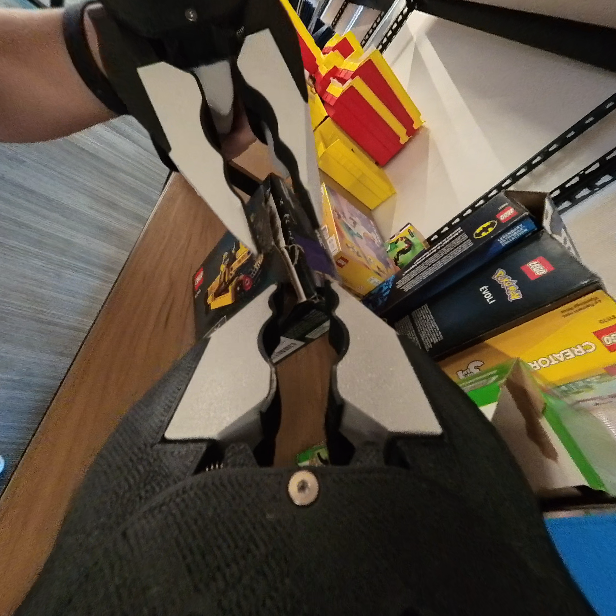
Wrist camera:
Query: Could you figure out which of the point at (205, 34) and the point at (404, 434) is farther away? Reply in plain English.
Result: From the camera's viewpoint, the farther of the point at (205, 34) and the point at (404, 434) is the point at (205, 34).
Query: Could you figure out which of the point at (353, 128) and the point at (8, 273) is farther away? Reply in plain English.
Result: From the camera's viewpoint, the farther of the point at (353, 128) and the point at (8, 273) is the point at (8, 273).
Query: Could you figure out which of the point at (204, 331) and the point at (147, 259) is farther away? Reply in plain English.
Result: From the camera's viewpoint, the farther of the point at (204, 331) and the point at (147, 259) is the point at (147, 259).
Query: Range to the point at (348, 210)? Reply in plain English.
Result: The z-distance from the camera to the point at (348, 210) is 460 millimetres.
Query: how far is it the point at (348, 210) to the point at (8, 273)
Reply in plain English.
Result: The point at (348, 210) and the point at (8, 273) are 1555 millimetres apart.
Query: how far away is the point at (205, 34) from the point at (147, 259)
Reply in plain English.
Result: From the point at (147, 259) to the point at (205, 34) it is 189 millimetres.
Query: Using depth, how far is the point at (353, 128) from the point at (204, 331)? Reply in plain English.
Result: The segment joining the point at (353, 128) and the point at (204, 331) has a length of 960 millimetres.
